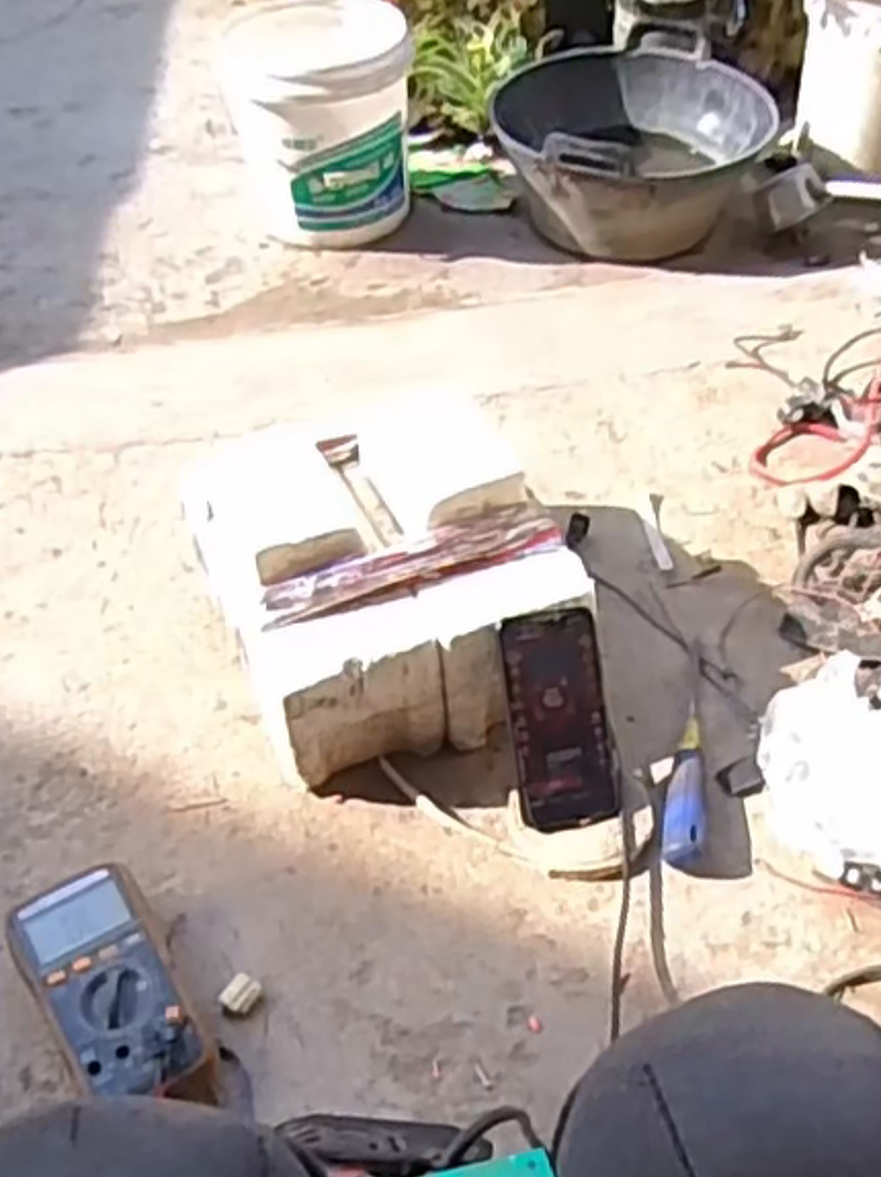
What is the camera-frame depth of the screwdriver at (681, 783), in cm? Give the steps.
Edge pixels: (693, 714), (681, 869)
Actual span parallel to the image plane ≈ 12.4 cm
Span in pixels = √((693 - 681)² + (869 - 714)²) = 155 px
Focal length ≈ 1160 px
Distance from the camera = focal length · actual span / span in pixels = 1160 · 12.4 / 155 = 92.8 cm
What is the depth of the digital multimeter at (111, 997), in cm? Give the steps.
Edge pixels: (85, 870), (206, 1104)
Actual span parallel to the image plane ≈ 18.0 cm
Span in pixels = √((206 - 85)² + (1104 - 870)²) = 263 px
Distance from the camera = focal length · actual span / span in pixels = 1160 · 18.0 / 263 = 79.4 cm
